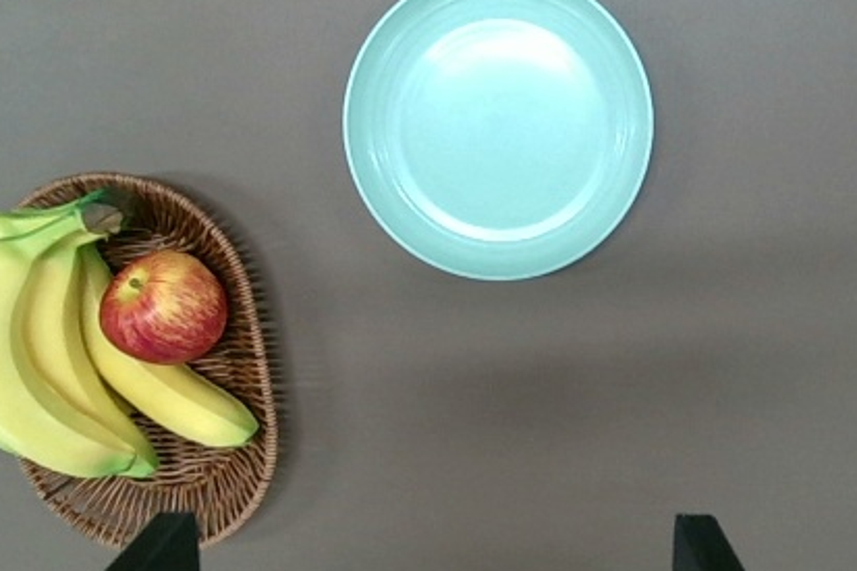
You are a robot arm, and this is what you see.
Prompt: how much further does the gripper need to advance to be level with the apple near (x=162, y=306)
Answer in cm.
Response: 34.0

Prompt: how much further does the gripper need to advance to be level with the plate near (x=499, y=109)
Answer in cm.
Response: 37.3

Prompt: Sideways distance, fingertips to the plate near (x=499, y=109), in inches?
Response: 0.6 right

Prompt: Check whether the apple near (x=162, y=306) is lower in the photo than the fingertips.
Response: no

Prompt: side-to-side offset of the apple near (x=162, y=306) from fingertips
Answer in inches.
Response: 7.7 left

